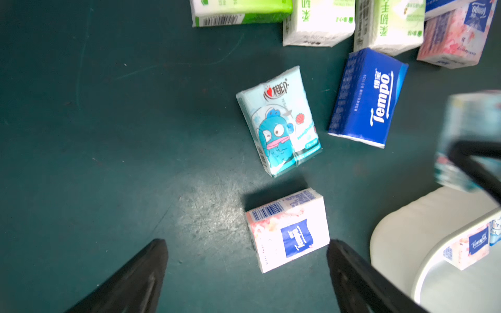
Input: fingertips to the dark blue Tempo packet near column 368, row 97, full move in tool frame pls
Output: Right: 10.5 cm / up: 5.9 cm / forward: 9.4 cm.
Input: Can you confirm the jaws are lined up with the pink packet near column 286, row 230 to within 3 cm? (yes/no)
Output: No.
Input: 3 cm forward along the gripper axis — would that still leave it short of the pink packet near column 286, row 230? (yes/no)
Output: Yes.
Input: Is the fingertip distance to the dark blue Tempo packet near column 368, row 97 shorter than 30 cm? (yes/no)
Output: Yes.
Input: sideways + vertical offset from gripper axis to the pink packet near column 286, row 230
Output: Right: 3.5 cm / down: 4.2 cm.
